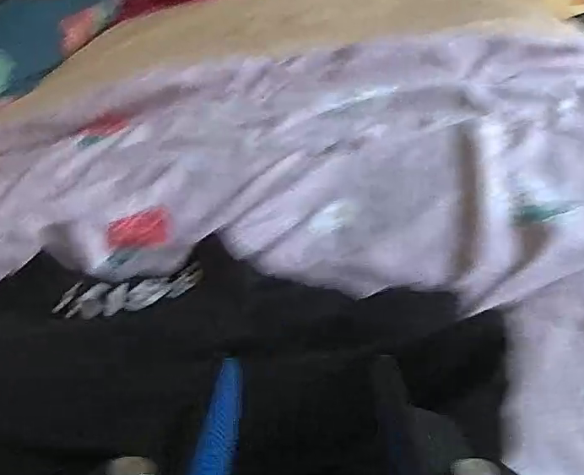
Out of the point at (280, 448) and the point at (386, 242), the one further from the camera is the point at (386, 242).
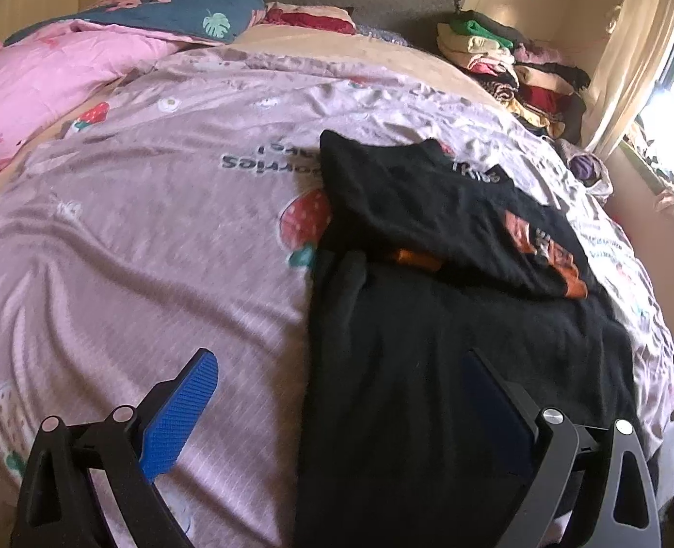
Out of the point at (321, 201) and the point at (273, 322), the one further from the camera is the point at (321, 201).
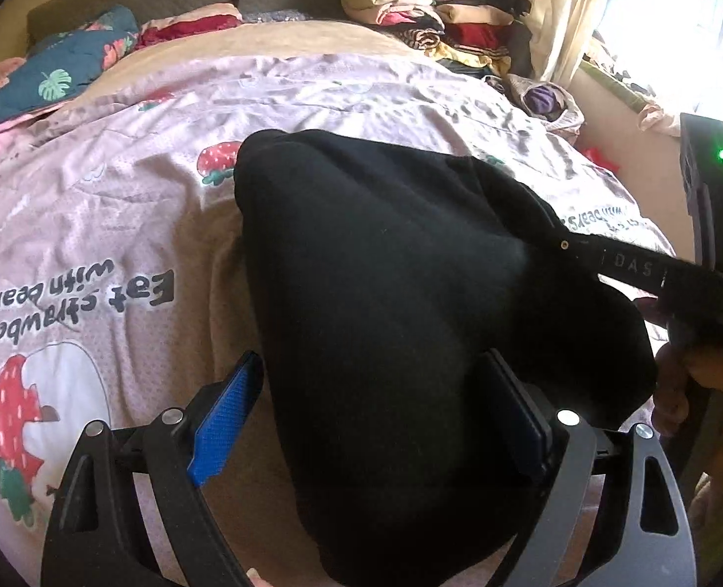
Out of the point at (333, 30) and the point at (435, 469), the one further from the camera is the point at (333, 30).
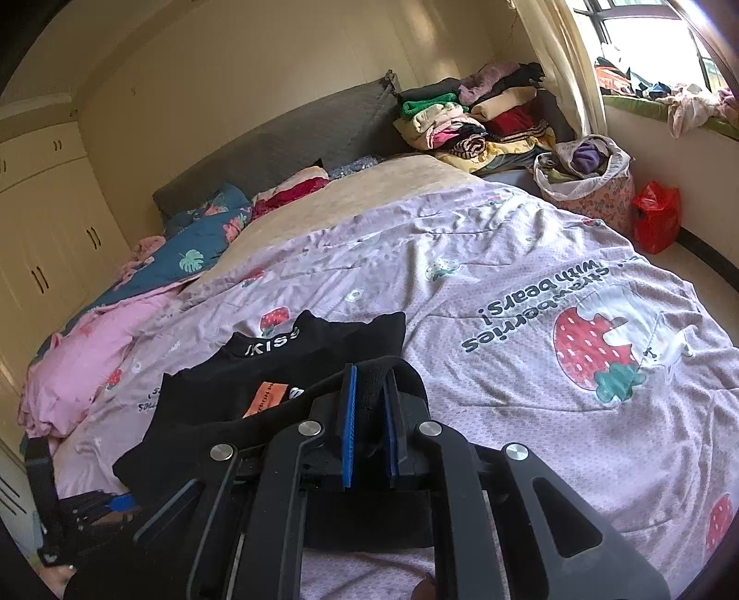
Out of the point at (279, 78) and the point at (481, 177), the one further from the camera is the point at (279, 78).
